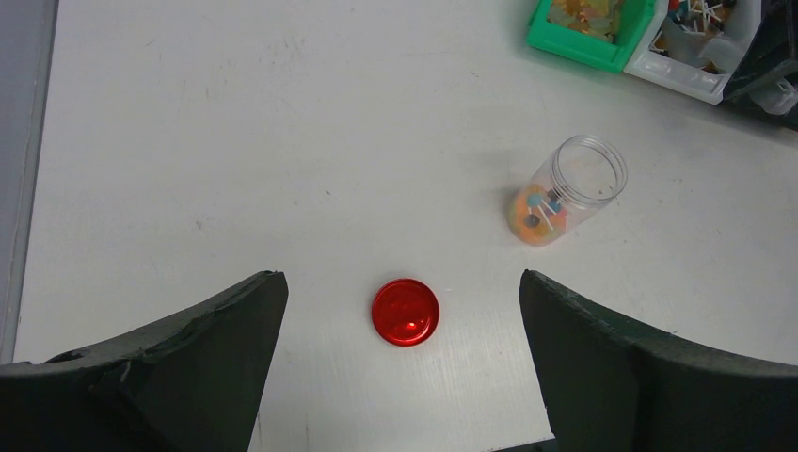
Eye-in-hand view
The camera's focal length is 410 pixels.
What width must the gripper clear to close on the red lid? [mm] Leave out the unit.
65

